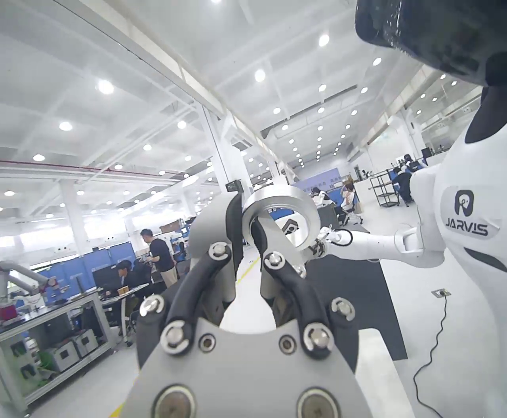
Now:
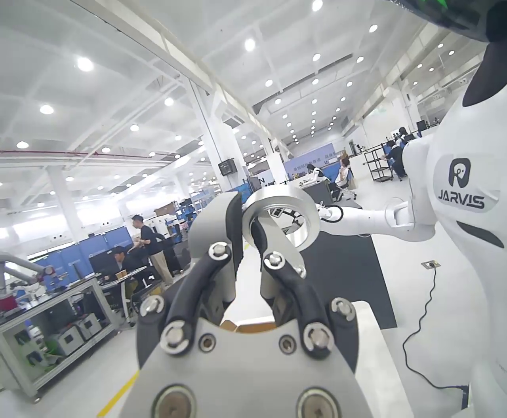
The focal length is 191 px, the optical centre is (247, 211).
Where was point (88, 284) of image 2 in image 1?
[89, 298]
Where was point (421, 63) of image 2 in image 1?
[424, 93]
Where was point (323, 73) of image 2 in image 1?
[329, 102]
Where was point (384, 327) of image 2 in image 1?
[395, 359]
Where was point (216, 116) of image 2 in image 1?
[225, 139]
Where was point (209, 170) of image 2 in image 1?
[216, 189]
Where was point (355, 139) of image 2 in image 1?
[360, 164]
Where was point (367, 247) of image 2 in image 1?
[376, 274]
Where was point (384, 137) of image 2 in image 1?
[389, 163]
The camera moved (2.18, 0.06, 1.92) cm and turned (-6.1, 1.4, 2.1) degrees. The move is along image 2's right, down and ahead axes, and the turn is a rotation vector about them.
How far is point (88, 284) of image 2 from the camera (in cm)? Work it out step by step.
Same point in image 1: (89, 298)
Lens distortion: too large to triangulate
Depth by eye ~ 260.2 cm
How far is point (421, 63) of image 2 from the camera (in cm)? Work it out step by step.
Same point in image 1: (424, 93)
Lens distortion: too large to triangulate
Depth by eye ~ 592.6 cm
